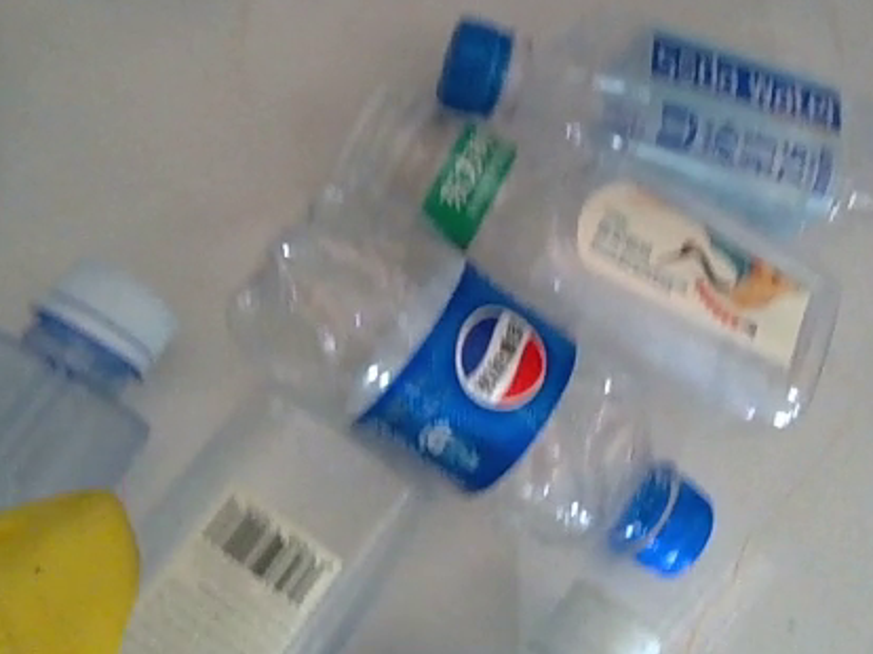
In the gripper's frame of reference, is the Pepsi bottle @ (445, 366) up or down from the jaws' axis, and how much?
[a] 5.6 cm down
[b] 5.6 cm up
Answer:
a
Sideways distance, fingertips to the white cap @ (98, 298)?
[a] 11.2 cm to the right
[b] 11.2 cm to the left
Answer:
b
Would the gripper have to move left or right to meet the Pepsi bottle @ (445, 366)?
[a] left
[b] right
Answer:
a
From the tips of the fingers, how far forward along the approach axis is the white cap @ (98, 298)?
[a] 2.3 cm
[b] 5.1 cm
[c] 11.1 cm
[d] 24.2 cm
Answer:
c
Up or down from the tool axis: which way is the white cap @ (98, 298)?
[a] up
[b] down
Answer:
b
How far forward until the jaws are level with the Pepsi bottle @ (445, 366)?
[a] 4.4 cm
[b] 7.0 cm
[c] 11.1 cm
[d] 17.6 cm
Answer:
c
